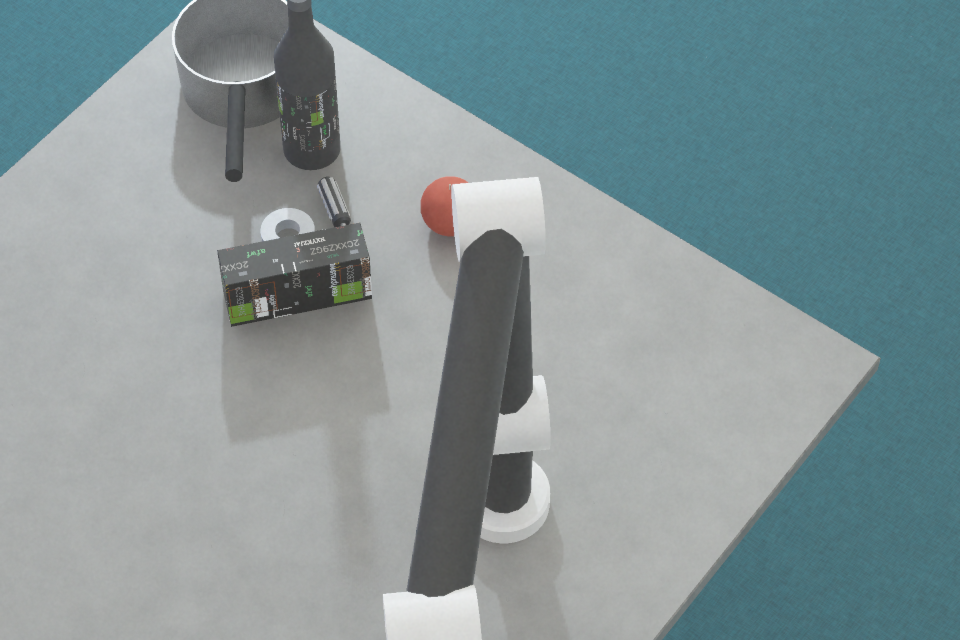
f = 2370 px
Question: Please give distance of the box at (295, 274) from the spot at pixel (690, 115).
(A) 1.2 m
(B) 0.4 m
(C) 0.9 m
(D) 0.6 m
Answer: A

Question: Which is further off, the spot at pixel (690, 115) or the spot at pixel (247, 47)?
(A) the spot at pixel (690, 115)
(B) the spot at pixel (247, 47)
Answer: A

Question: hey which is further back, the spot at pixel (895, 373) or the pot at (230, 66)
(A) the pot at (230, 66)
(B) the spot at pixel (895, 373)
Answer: B

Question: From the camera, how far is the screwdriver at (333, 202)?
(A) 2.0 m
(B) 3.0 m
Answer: B

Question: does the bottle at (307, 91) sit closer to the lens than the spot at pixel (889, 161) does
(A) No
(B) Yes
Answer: B

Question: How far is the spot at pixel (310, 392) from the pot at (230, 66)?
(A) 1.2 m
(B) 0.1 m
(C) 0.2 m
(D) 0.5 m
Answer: D

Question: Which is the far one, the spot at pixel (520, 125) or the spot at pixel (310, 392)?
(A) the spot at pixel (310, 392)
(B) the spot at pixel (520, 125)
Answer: B

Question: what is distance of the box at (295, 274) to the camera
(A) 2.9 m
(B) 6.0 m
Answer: A

